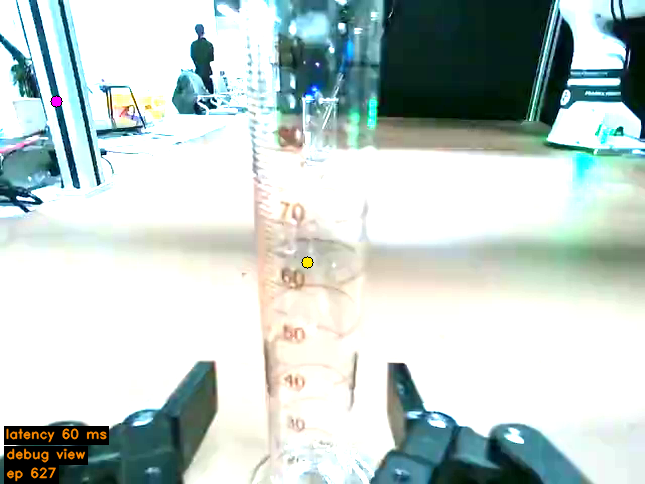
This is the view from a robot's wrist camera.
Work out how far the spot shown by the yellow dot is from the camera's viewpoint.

0.099 m

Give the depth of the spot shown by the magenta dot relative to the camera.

0.489 m

